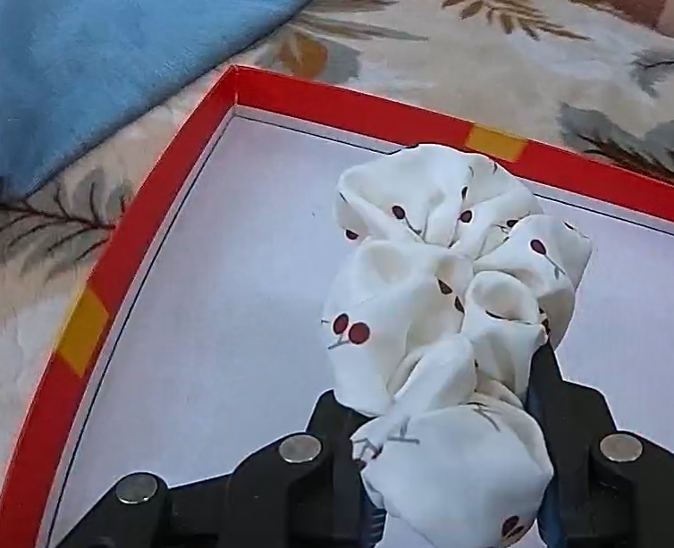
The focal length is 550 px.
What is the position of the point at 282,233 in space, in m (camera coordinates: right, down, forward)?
(-0.022, -0.016, 0.219)

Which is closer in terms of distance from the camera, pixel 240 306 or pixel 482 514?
pixel 482 514

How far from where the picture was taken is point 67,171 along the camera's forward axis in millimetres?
235

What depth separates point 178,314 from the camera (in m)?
0.196

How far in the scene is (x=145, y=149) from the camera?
0.807 ft

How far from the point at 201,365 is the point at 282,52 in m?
0.194

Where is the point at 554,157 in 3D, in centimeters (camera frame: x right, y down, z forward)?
(10.0, -5.3, 23.6)

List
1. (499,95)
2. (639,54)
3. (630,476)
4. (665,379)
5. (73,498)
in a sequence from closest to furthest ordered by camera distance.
1. (630,476)
2. (73,498)
3. (665,379)
4. (499,95)
5. (639,54)

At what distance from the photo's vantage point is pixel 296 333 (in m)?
0.196

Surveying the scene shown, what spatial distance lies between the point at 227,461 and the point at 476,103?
0.765 feet

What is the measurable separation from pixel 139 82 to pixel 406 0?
0.204 m

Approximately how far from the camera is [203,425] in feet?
0.570

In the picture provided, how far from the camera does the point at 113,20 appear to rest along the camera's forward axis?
0.274m

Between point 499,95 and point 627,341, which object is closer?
point 627,341

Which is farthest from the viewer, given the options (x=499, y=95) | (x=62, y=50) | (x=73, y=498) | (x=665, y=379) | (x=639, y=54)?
(x=639, y=54)

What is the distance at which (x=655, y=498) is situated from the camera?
0.206 ft

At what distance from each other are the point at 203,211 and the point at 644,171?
24.6 cm

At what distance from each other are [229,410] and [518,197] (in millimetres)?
116

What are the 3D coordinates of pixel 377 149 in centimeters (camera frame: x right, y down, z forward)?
(1.8, -5.8, 25.2)

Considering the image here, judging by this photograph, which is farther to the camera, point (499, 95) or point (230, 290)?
point (499, 95)

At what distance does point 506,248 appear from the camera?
0.363 ft

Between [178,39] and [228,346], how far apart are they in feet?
0.600

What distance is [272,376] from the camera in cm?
18.6
